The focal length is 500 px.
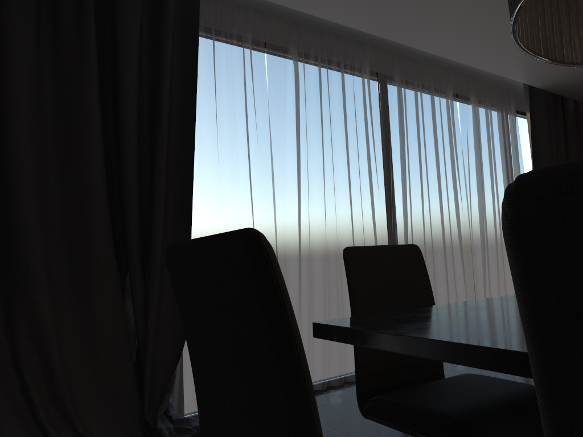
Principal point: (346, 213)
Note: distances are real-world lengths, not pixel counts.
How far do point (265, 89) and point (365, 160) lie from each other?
993mm

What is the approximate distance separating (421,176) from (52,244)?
2908 mm

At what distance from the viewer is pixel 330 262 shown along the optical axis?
3.72 meters

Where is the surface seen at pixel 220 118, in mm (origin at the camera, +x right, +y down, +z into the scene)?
(-831, -624, 3293)

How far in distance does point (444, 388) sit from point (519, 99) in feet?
16.0

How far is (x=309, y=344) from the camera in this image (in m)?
3.49

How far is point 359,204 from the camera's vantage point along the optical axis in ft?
12.9

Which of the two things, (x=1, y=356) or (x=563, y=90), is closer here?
(x=1, y=356)

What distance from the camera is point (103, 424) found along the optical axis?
2473 millimetres

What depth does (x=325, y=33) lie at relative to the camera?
3926 mm

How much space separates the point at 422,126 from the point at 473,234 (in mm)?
1204

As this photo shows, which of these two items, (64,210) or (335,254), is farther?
(335,254)

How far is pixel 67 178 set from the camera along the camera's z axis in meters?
2.50

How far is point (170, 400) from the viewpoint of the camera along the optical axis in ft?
9.29

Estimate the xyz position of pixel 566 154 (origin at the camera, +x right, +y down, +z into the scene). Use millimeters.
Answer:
(2449, -659, 5584)

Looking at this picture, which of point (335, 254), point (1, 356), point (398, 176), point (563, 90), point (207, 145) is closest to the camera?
point (1, 356)

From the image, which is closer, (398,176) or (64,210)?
(64,210)

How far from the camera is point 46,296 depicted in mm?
2338

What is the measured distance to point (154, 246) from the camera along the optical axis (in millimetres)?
2698

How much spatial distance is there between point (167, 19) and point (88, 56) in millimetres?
518

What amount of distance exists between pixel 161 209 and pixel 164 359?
0.82 metres

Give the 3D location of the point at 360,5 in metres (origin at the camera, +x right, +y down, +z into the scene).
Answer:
(0.09, -1.31, 3.15)

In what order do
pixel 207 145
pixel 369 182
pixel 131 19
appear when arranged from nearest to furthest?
pixel 131 19
pixel 207 145
pixel 369 182
